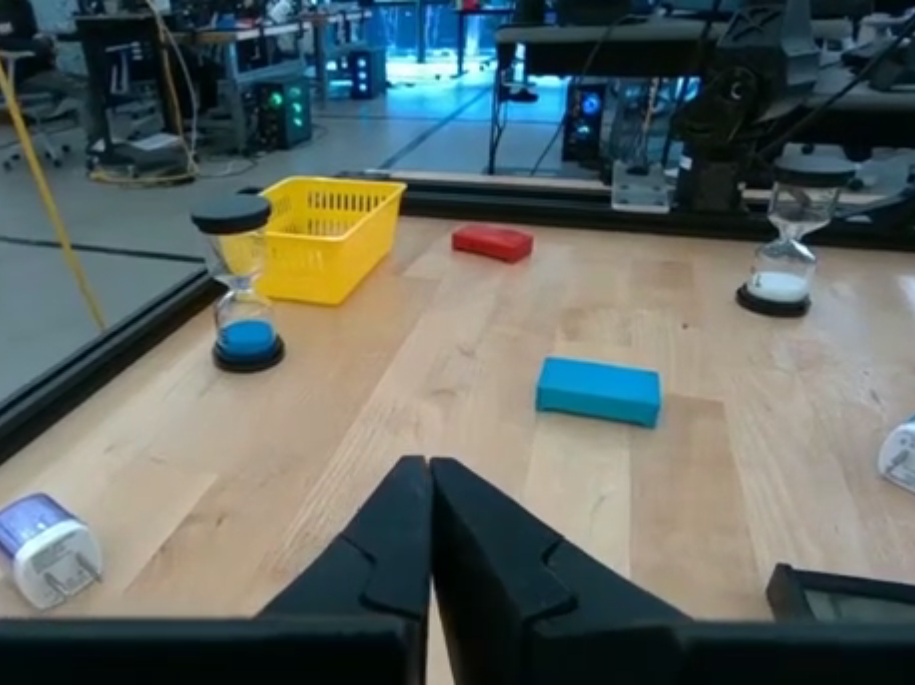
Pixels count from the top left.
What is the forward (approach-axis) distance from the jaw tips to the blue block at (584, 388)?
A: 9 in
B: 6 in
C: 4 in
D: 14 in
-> A
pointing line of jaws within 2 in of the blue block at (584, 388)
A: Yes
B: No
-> B
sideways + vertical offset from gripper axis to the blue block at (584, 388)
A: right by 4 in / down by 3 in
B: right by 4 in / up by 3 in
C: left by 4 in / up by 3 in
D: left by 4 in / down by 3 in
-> A
